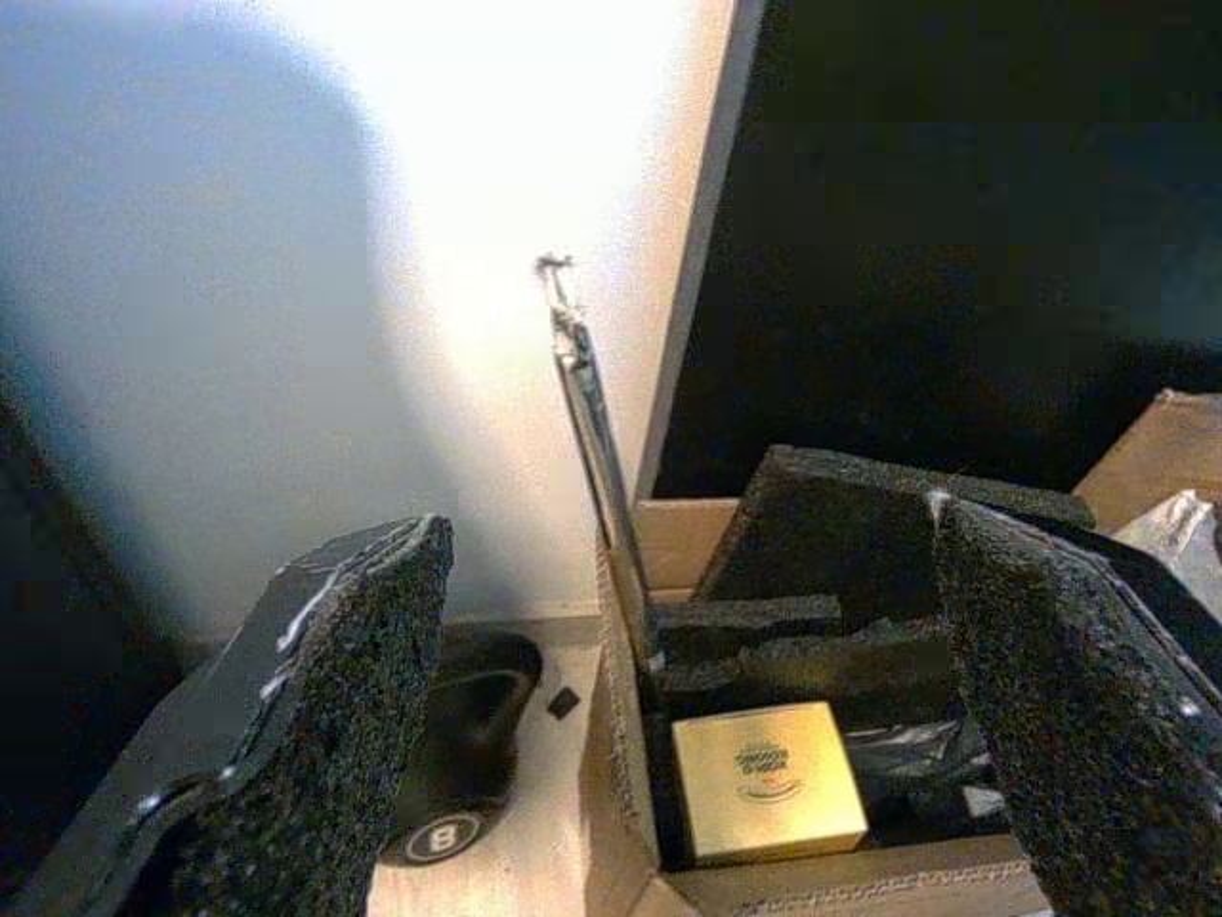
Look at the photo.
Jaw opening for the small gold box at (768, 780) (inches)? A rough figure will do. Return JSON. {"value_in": 4}
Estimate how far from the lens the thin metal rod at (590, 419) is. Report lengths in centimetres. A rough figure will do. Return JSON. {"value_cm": 38}
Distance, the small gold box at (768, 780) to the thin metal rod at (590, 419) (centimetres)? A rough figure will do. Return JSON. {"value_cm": 22}
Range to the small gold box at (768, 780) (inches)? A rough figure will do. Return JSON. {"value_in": 17}
